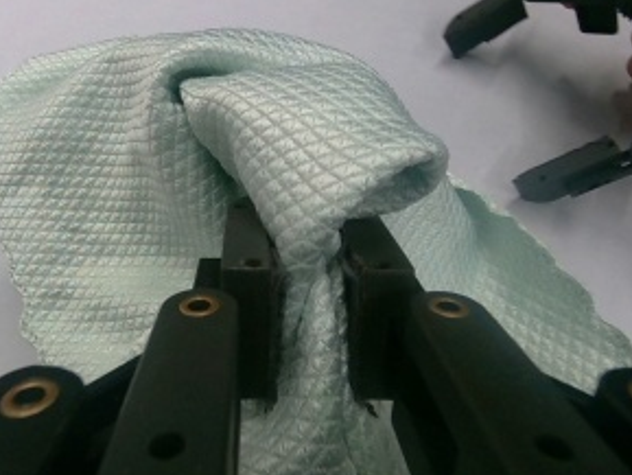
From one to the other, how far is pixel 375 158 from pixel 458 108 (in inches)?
7.42

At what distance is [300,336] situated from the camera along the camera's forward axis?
0.285 feet

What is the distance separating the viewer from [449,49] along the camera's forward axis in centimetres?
27.9

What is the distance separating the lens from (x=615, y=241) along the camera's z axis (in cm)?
23.3

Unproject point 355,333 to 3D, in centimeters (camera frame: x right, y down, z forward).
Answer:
(0.7, 1.7, 8.3)

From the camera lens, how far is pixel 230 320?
7.0cm

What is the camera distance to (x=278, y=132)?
0.092 meters

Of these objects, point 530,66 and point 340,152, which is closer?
point 340,152

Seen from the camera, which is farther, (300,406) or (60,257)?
(60,257)

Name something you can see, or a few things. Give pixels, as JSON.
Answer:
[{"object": "pale green cloth", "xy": [132, 178]}]

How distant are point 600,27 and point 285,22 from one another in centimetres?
16.7

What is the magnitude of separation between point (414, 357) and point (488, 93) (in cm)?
23.0

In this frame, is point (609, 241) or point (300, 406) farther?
point (609, 241)

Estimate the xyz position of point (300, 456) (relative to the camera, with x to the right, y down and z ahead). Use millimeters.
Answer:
(-3, 39, 84)

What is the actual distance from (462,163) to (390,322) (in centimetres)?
17.5

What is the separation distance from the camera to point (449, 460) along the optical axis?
0.062 meters

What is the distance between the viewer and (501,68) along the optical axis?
0.279m

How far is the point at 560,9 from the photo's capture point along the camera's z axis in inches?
12.43
